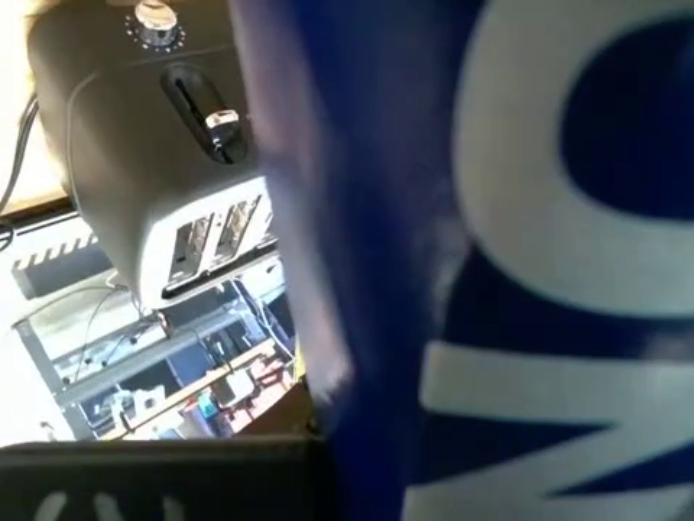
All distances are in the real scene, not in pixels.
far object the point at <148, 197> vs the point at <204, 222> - The point at <204, 222>
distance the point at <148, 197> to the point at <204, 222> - 3 inches
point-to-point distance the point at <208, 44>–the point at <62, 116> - 5 inches
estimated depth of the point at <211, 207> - 13 inches
